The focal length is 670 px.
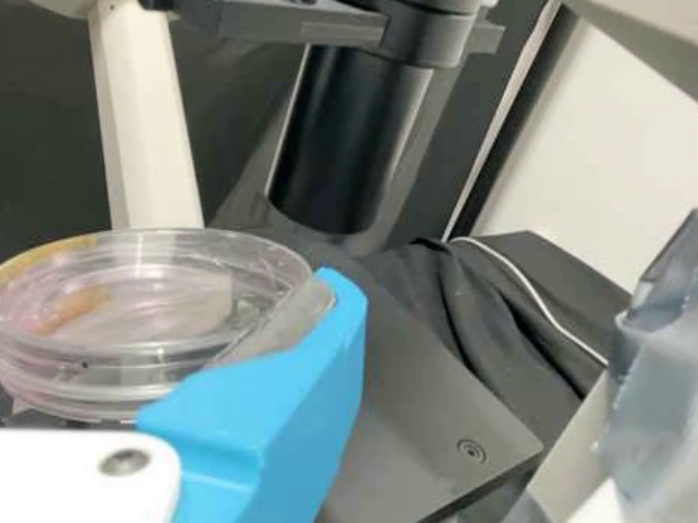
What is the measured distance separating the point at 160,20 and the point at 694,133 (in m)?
0.642

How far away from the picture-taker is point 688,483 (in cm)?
11.9

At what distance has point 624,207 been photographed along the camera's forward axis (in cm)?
84.2

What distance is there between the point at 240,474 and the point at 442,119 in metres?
0.923

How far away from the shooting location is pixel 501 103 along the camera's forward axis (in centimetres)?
90.8

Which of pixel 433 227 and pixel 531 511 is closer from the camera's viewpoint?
pixel 531 511

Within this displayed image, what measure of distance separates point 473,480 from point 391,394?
2.01 inches

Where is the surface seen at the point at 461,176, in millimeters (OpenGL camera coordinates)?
(162, 122, -964)

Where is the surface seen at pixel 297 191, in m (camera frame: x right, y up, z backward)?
(-0.018, 0.025, -0.238)

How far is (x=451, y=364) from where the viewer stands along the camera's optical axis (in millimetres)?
332

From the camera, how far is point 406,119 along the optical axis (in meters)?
0.229

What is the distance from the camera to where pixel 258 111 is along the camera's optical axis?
0.767 meters

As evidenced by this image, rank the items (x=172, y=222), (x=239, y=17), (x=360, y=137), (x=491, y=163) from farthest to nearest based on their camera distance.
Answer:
(x=491, y=163) → (x=172, y=222) → (x=360, y=137) → (x=239, y=17)

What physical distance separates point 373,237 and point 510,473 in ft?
2.471

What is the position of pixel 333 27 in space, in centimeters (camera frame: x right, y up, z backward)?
(-0.4, 6.5, -18.3)

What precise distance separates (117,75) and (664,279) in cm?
29.9

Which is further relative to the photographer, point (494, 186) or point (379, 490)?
point (494, 186)

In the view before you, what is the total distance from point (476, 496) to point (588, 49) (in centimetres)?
72.3

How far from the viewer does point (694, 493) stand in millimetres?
119

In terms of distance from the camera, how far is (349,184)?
9.21 inches

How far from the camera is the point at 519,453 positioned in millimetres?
292

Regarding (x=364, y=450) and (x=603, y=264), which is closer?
(x=364, y=450)

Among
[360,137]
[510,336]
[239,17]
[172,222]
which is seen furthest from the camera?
[510,336]
